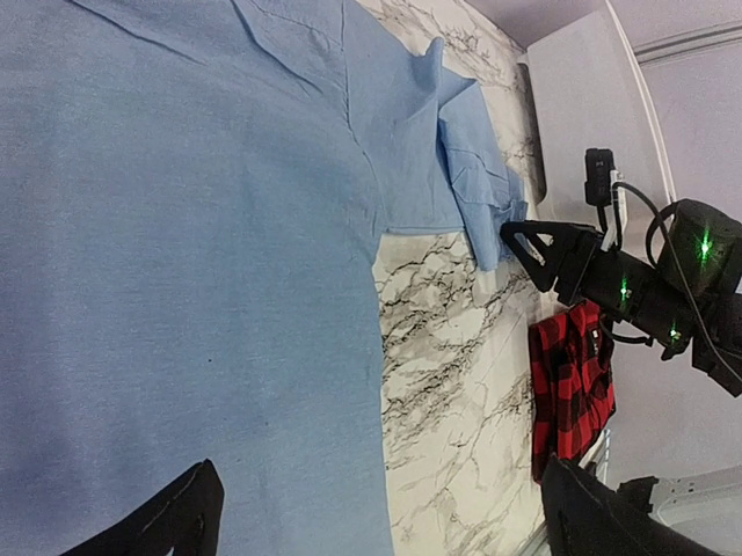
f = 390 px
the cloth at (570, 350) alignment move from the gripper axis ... 229 mm right, 162 mm down.
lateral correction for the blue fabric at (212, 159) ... Left.
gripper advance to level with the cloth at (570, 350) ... 295 mm.
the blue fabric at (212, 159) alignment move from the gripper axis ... 88 mm left, 70 mm up.
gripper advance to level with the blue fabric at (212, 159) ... 133 mm.
